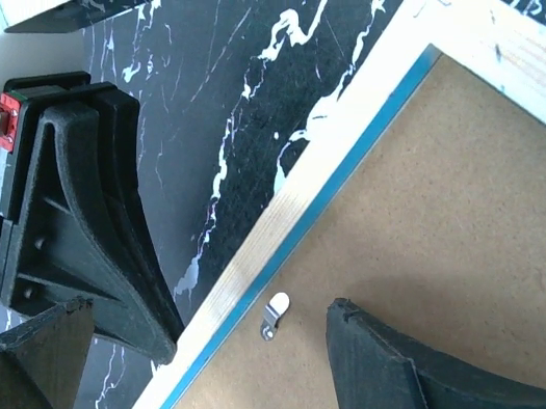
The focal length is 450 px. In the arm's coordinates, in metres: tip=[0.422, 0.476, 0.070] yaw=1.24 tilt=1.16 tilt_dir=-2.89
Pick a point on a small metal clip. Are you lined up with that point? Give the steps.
Small metal clip: pixel (279, 303)
Where the gripper would land, going straight down: (286, 299)
Error right in the image ≈ -0.003 m
Error up in the image ≈ -0.002 m
Image right, in the arm's axes = (cos(yaw), sin(yaw)) = (cos(1.24), sin(1.24)) = (0.325, 0.946)
Image up, in the arm's axes = (-sin(yaw), cos(yaw)) = (-0.946, 0.325)
Move = error right * image right + error up * image up = -0.003 * (0.325, 0.946) + (-0.002) * (-0.946, 0.325) = (0.001, -0.003) m
Goal = tip + move = (0.422, 0.476) + (0.001, -0.003) = (0.423, 0.473) m
Distance to move = sqrt(0.001^2 + (-0.003)^2) = 0.003 m
Lined up (within 0.02 m)? 0.003 < 0.02, so yes
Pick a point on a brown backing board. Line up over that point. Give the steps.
Brown backing board: pixel (487, 241)
Where the gripper would land, going straight down: (286, 299)
Error right in the image ≈ 0.073 m
Error up in the image ≈ 0.020 m
Image right, in the arm's axes = (cos(yaw), sin(yaw)) = (cos(1.24), sin(1.24)) = (0.325, 0.946)
Image up, in the arm's axes = (-sin(yaw), cos(yaw)) = (-0.946, 0.325)
Move = error right * image right + error up * image up = 0.073 * (0.325, 0.946) + 0.020 * (-0.946, 0.325) = (0.005, 0.076) m
Goal = tip + move = (0.422, 0.476) + (0.005, 0.076) = (0.427, 0.552) m
Distance to move = sqrt(0.005^2 + 0.076^2) = 0.076 m
Lined up already (within 0.02 m)? 0.076 >= 0.02, so no
